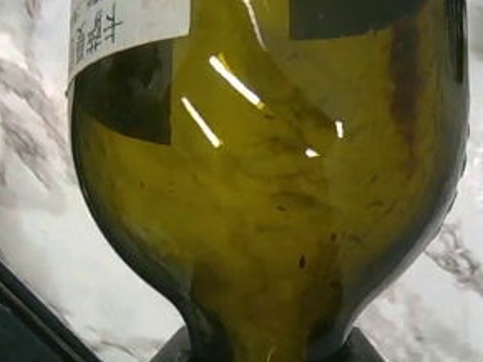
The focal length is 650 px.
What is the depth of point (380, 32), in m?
0.10
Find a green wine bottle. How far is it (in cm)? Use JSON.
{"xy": [269, 60], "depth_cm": 9.3}
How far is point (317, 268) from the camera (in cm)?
10.2
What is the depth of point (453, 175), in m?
0.12
